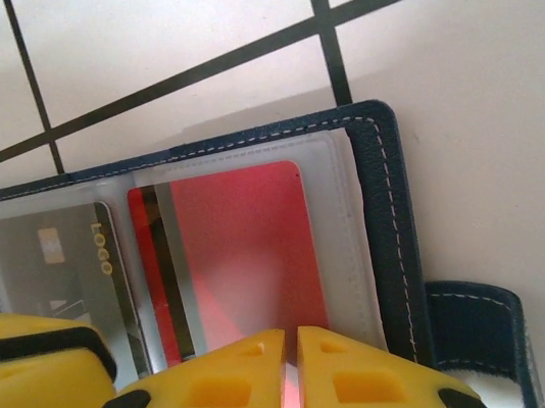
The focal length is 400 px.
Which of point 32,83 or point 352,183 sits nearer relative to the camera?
point 352,183

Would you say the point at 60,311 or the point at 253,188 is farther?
the point at 60,311

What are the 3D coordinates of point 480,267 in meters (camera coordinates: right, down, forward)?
(0.045, 0.014, 0.085)

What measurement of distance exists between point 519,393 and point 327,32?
9.0 cm

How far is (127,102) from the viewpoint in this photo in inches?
4.64

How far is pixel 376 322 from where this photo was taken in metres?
0.088

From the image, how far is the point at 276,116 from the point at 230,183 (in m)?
0.020

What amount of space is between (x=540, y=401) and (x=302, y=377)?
0.172 ft

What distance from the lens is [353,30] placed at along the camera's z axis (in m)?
0.086

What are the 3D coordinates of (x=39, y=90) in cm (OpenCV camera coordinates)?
(-7.7, -3.7, 13.3)

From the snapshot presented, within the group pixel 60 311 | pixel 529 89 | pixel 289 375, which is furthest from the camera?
pixel 60 311

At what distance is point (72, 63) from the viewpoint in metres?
0.124

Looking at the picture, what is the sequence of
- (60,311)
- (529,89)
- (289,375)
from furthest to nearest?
(60,311) > (289,375) > (529,89)

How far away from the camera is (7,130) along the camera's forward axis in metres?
0.144

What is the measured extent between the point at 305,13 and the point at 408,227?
0.053 m

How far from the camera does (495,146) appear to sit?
3.11 inches

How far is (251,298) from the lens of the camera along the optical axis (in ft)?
0.326

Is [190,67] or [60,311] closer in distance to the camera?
[190,67]

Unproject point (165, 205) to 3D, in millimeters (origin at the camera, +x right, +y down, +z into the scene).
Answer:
(-28, 0, 106)

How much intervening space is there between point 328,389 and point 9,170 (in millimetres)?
141

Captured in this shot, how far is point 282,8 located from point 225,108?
2.8 centimetres

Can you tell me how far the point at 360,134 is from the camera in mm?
83

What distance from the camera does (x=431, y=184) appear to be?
0.086 m
